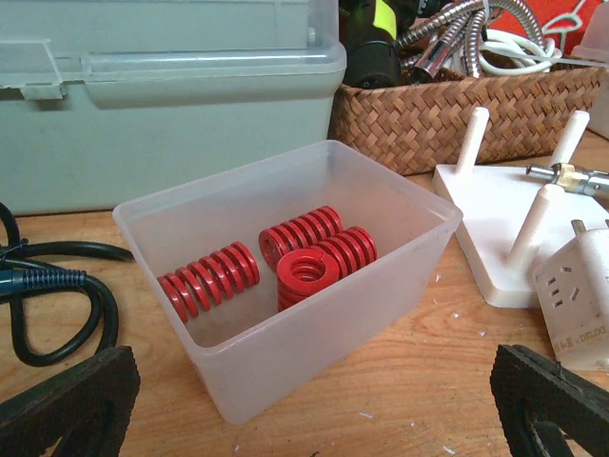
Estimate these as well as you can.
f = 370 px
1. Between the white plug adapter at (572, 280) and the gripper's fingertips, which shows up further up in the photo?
the white plug adapter at (572, 280)
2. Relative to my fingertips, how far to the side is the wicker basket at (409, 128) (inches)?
3.2 inches right
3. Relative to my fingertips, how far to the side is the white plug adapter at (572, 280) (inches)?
5.1 inches right
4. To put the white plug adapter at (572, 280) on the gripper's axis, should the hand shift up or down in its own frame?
down
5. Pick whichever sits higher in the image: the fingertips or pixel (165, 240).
pixel (165, 240)
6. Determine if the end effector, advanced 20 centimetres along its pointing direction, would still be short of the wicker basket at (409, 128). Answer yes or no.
yes
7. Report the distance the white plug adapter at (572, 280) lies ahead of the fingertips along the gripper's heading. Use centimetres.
8.5 centimetres
